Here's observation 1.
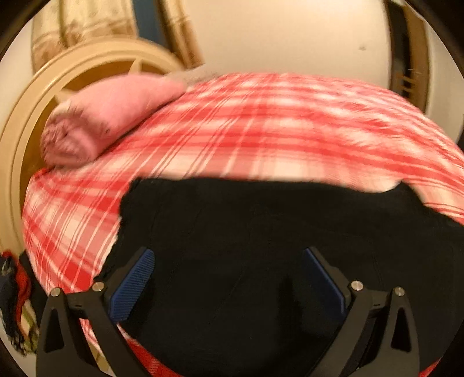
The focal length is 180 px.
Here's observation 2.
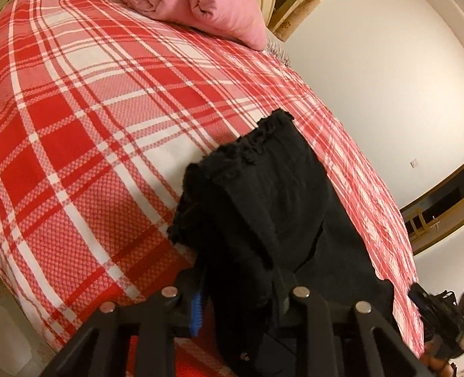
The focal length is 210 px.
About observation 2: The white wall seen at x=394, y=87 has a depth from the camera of 141.4 cm.
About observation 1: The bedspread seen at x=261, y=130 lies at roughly 31.5 cm from the camera.
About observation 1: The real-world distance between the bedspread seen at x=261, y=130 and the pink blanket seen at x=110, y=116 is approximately 35.9 cm.
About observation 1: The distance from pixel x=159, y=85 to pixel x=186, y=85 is 33.8 cm.
